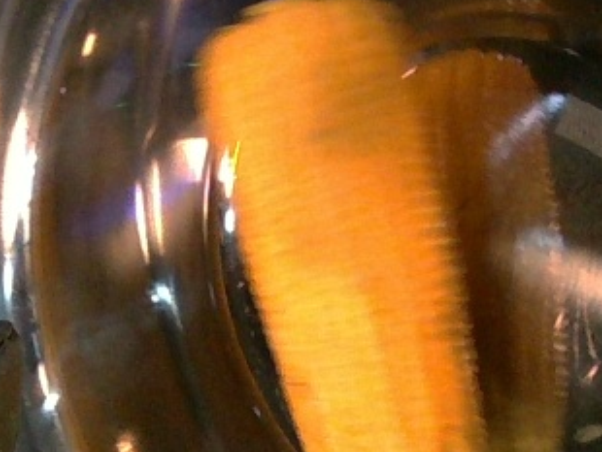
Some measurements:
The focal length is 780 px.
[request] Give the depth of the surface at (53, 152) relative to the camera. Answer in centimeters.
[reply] 22.3 cm
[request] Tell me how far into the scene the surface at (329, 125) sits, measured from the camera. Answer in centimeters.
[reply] 18.0 cm
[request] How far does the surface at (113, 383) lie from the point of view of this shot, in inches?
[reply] 9.7 in
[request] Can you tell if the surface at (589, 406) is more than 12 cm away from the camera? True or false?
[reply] true
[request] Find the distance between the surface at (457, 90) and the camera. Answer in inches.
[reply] 8.2 in
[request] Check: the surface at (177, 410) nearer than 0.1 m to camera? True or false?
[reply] false
